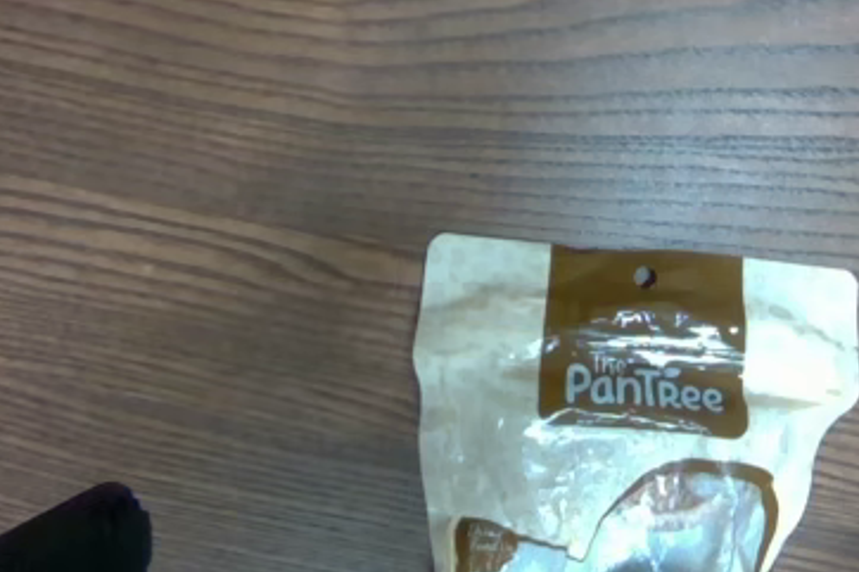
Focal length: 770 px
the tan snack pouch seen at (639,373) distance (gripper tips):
7 inches.
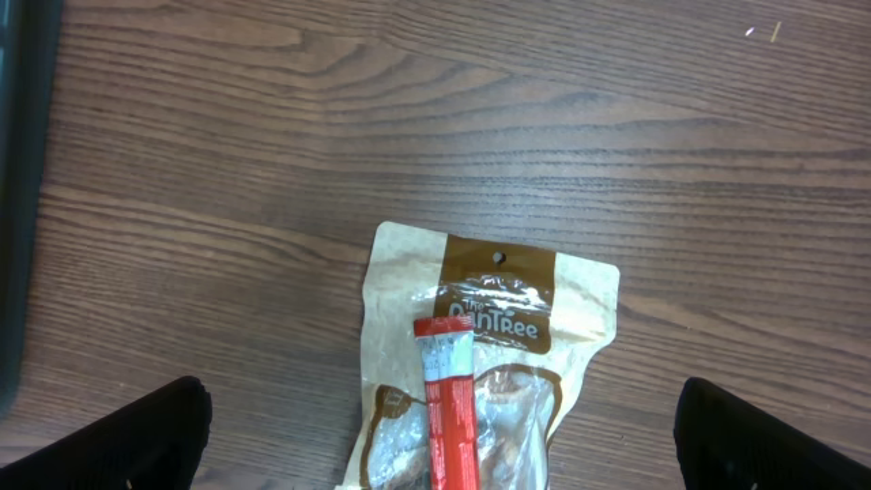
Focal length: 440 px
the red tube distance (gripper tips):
6 inches.
